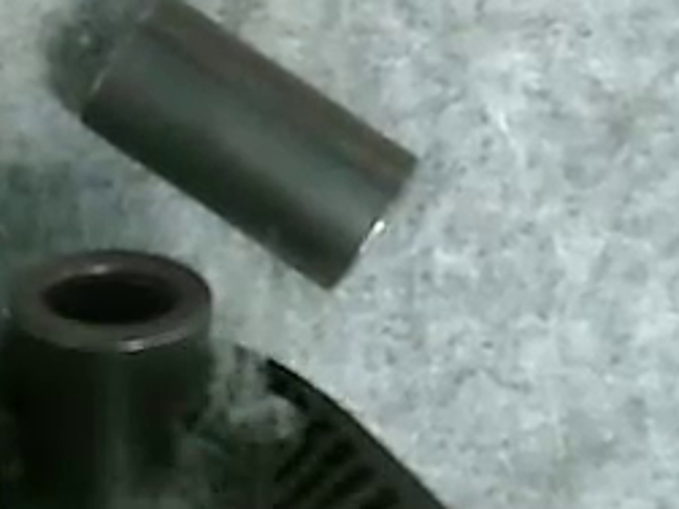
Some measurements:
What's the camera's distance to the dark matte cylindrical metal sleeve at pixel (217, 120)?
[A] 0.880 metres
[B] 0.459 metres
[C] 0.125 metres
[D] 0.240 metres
C
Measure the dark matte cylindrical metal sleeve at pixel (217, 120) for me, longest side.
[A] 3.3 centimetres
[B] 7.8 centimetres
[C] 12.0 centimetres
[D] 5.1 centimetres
A
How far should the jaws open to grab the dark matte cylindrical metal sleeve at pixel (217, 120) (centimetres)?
1.6 centimetres
